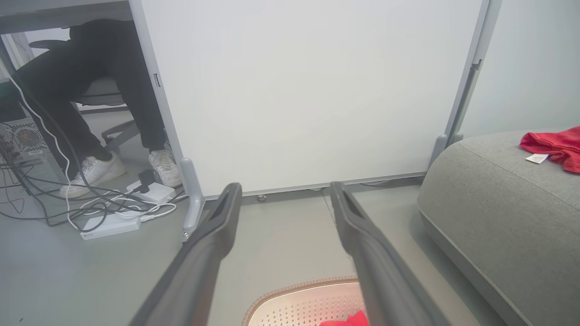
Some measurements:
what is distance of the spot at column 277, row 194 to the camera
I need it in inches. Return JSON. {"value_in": 38.1}
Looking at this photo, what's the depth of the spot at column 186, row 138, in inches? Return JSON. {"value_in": 27.8}
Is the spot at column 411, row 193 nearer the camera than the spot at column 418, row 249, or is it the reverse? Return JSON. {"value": "spot at column 418, row 249"}
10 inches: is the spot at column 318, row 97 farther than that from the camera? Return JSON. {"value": true}
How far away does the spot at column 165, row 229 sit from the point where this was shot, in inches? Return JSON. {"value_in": 31.8}
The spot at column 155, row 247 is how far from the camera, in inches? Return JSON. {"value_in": 28.9}
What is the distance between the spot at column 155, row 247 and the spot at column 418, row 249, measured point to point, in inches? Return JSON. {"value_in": 33.8}
